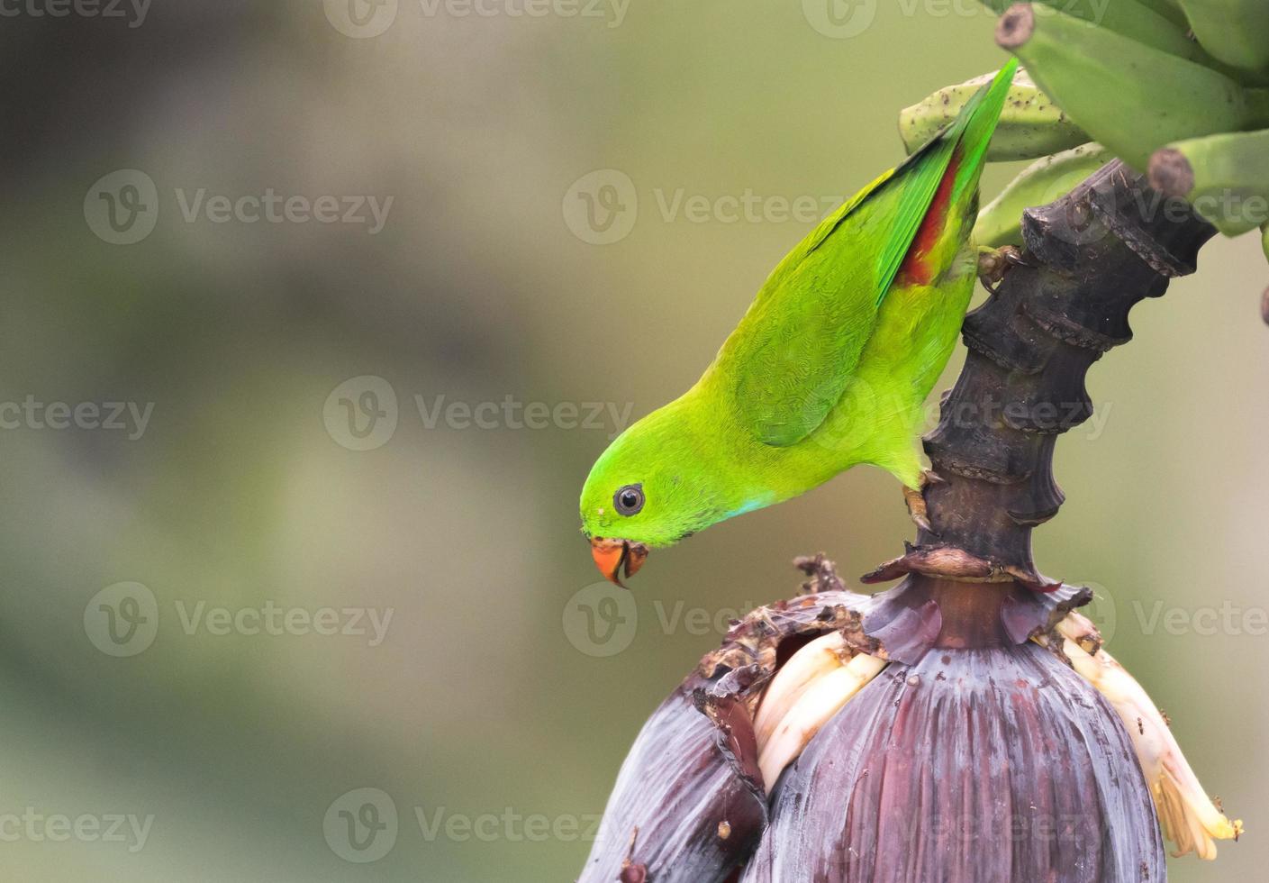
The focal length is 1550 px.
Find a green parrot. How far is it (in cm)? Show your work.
Position in the image: (813, 360)
Edges: (608, 578), (1015, 59)
Apparent size = √((1015 - 608)² + (578 - 59)²) = 660 px
Real size ≈ 14.9 cm
Distance = focal length × real size / apparent size = 1550 × 14.9 / 660 = 35.0 cm
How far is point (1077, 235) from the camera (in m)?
0.249
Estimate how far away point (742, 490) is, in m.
0.352
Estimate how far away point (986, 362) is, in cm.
26.5
